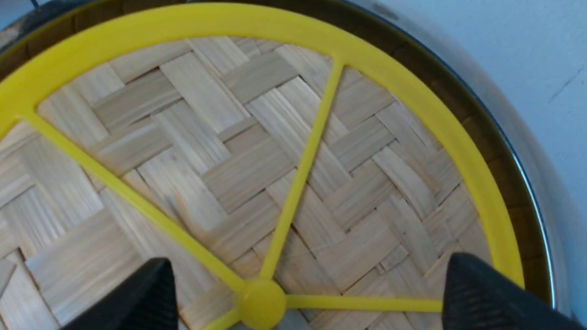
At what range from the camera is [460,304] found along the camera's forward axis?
0.11 m

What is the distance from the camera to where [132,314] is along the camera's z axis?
0.09m

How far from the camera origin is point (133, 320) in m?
0.09

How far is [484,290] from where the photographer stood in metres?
0.10

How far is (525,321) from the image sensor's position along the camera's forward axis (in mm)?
83

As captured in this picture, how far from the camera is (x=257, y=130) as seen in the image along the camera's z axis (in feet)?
0.61

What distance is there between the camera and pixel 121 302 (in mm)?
92
